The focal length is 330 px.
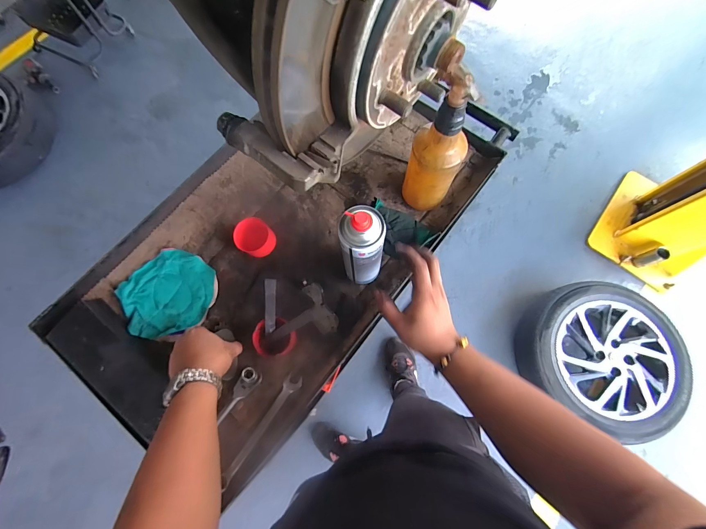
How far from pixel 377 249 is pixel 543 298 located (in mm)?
1159

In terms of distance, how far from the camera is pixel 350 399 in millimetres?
1287

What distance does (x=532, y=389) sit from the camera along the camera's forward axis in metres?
0.362

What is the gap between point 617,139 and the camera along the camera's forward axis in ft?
5.462

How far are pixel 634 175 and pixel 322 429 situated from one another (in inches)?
72.07

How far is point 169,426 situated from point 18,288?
1604 millimetres

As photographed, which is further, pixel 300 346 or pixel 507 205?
pixel 507 205

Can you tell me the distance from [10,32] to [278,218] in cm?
231.0

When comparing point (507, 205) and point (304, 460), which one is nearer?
point (304, 460)

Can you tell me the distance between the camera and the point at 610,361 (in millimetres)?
1172

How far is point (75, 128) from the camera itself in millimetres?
1548

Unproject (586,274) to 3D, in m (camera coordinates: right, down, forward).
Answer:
(1.033, 0.046, 1.453)

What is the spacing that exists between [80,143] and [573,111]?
2439 mm

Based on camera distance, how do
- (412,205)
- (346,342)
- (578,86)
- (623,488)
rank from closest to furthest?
(623,488), (346,342), (412,205), (578,86)

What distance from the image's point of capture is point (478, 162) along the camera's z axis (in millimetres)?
681

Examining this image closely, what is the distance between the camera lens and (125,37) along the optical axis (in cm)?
172.0

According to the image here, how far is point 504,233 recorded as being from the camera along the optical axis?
59.66 inches

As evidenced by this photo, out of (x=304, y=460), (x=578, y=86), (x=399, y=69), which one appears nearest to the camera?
(x=399, y=69)

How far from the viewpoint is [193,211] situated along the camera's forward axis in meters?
0.657

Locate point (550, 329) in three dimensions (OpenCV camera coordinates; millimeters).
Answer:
(727, 239, 1207)

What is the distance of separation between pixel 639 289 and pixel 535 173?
684 millimetres

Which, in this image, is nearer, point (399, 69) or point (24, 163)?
point (399, 69)

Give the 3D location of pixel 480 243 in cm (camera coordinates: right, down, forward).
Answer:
(58.5, -9.5, 150.3)
